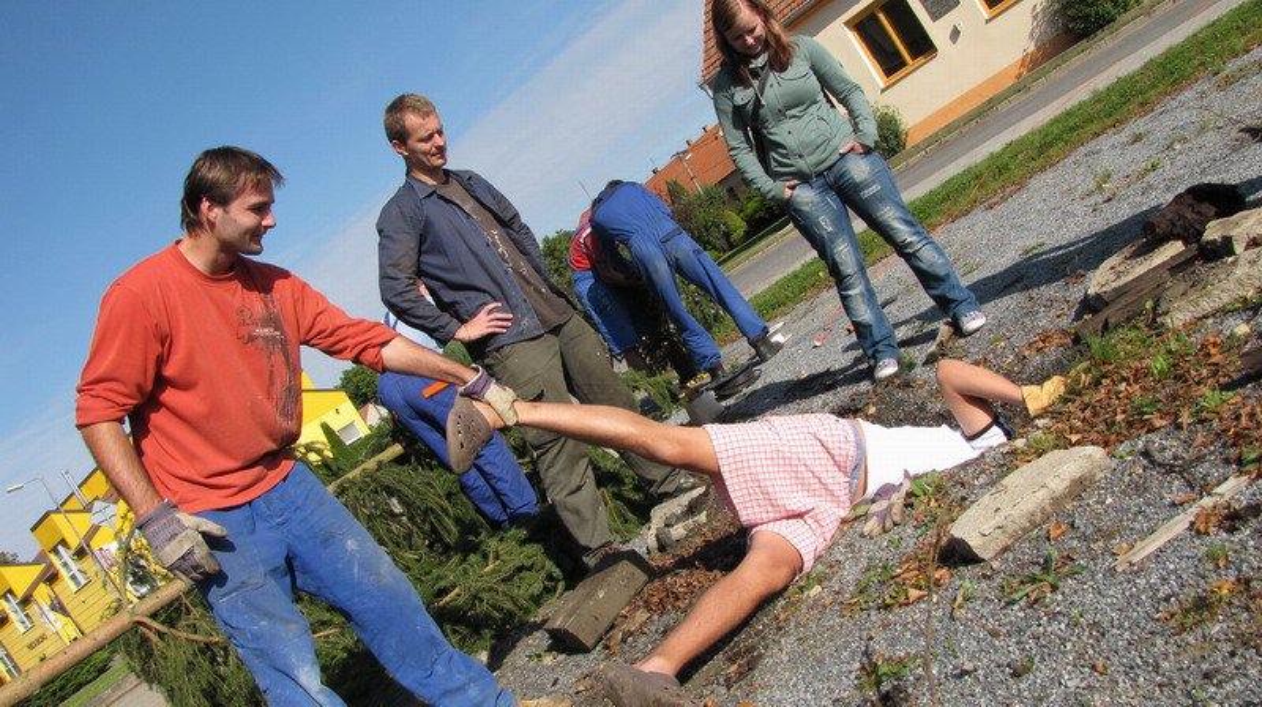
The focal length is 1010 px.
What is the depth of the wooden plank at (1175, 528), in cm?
271.3
